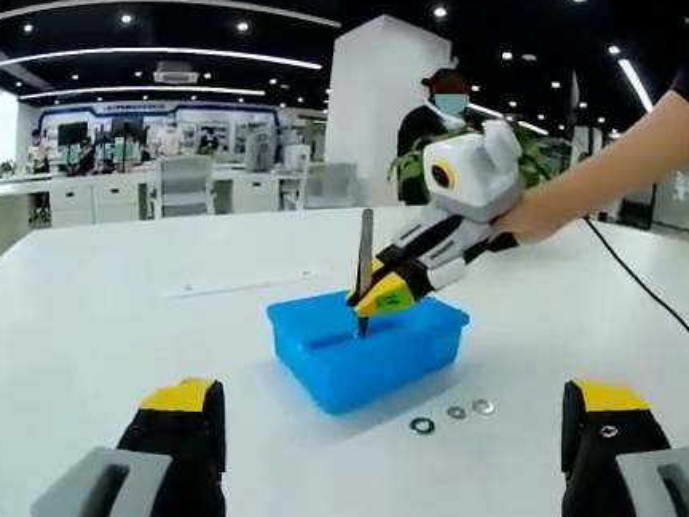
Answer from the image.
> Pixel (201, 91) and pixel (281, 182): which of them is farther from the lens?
pixel (201, 91)
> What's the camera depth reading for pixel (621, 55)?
243 centimetres
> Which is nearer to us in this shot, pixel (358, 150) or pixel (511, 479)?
pixel (511, 479)
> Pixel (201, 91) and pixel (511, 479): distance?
625 centimetres
